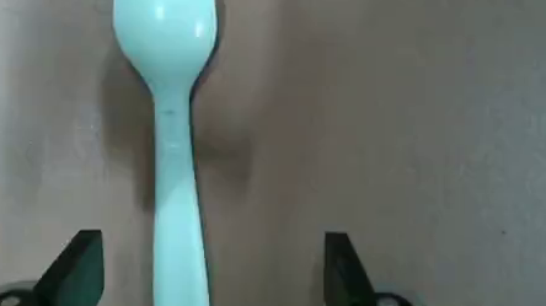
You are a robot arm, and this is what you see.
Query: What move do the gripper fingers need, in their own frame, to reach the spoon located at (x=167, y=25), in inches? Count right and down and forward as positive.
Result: -0.6, -2.8, 0.1
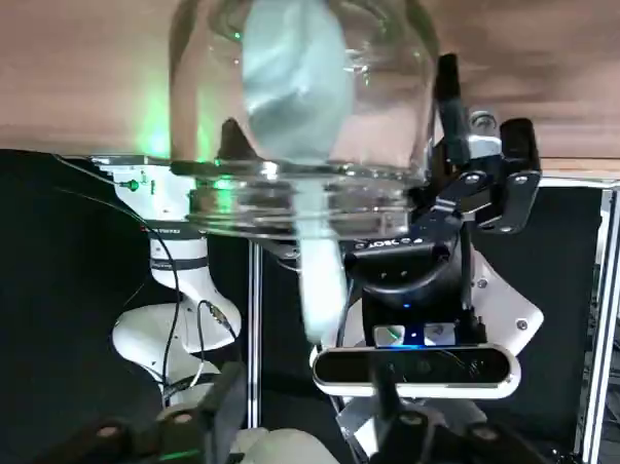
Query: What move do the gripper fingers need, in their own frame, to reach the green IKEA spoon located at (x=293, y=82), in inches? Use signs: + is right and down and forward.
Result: 0.0, -3.9, -1.7
